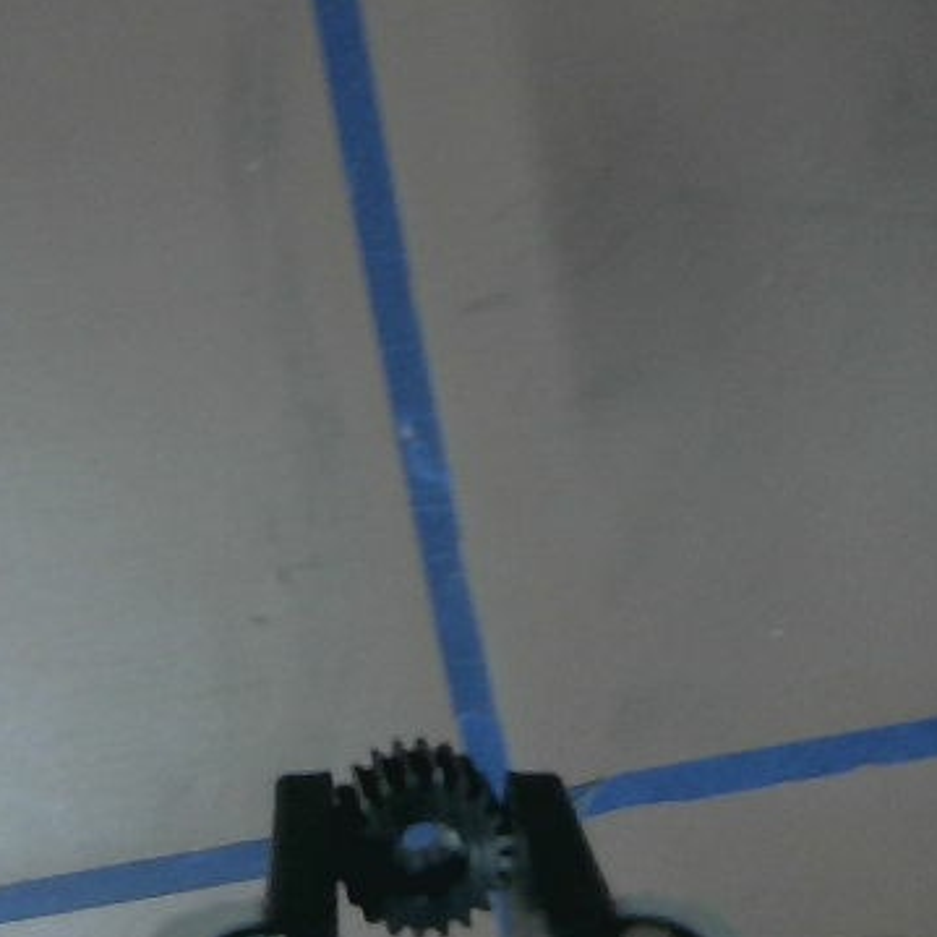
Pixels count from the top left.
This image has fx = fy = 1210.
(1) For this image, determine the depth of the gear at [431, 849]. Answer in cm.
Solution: 14.0 centimeters
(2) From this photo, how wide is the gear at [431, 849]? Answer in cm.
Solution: 1.9 centimeters
